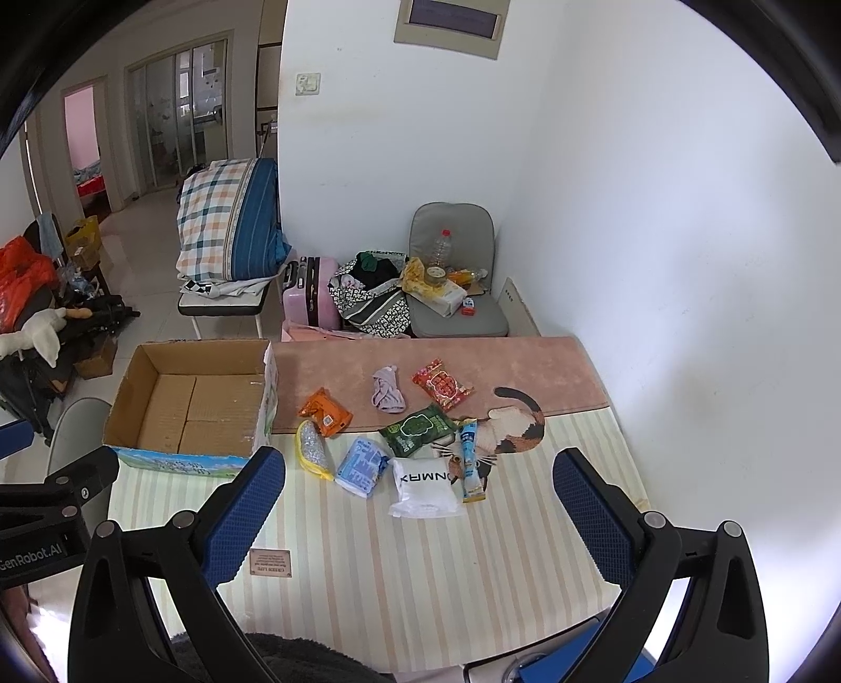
toward the red packet at (442, 387), the camera-relative depth direction for the pink suitcase at (309, 295): closer
From the camera's view, relative to the white pack at (426, 487), the empty cardboard box at (195, 398) is on the left.
direction to move the empty cardboard box at (195, 398) to reach the thin blue tube, left or right: right
Pushing the orange packet at (326, 412) to the pink suitcase at (309, 295) moves it, in depth from the camera, farther
Sliding the striped cloth at (420, 567) over to the empty cardboard box at (195, 398) would move it in the image in this vertical direction: up.
Seen from the camera, the offset of the white pack at (426, 487) from the orange packet at (326, 412) is 184 mm right, 113 mm down and 76 mm back.
